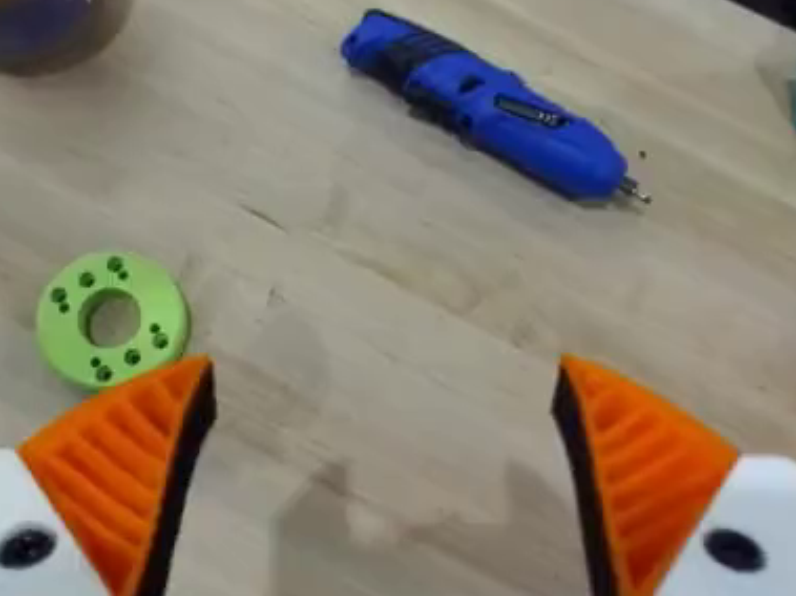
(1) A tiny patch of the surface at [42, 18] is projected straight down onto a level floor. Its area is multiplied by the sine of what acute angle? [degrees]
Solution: 3°
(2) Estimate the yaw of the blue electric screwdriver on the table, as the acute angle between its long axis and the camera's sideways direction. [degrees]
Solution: 35°
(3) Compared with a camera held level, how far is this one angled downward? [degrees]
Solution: 73°
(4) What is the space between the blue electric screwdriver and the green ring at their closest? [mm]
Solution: 189mm
